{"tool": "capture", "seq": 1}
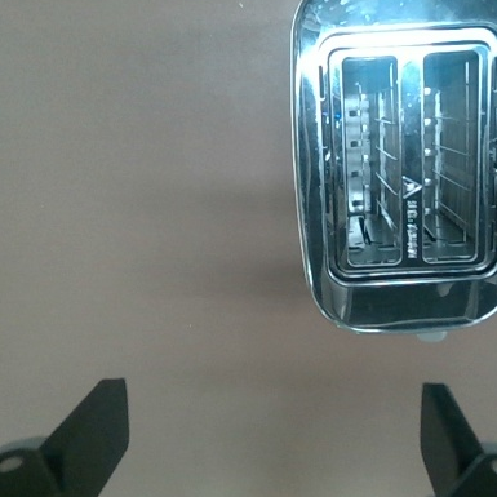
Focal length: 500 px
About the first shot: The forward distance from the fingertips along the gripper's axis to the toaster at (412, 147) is 183 millimeters.
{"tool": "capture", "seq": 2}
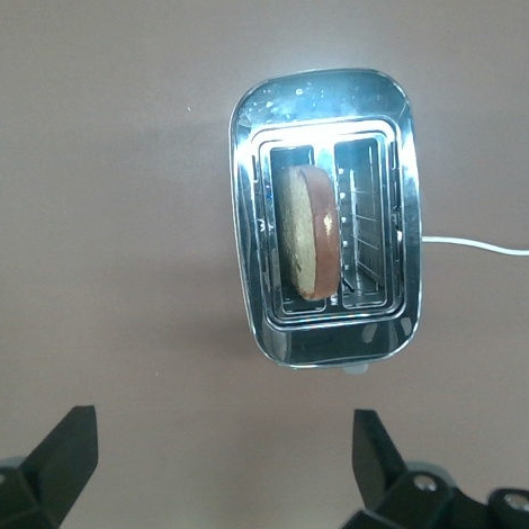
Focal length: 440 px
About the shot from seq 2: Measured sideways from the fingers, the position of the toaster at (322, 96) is 64 millimeters to the right.
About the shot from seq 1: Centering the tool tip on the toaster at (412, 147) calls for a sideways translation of 80 millimeters to the right.
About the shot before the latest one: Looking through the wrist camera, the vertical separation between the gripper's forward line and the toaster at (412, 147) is 83 millimeters up.
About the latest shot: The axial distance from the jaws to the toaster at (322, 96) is 202 millimeters.
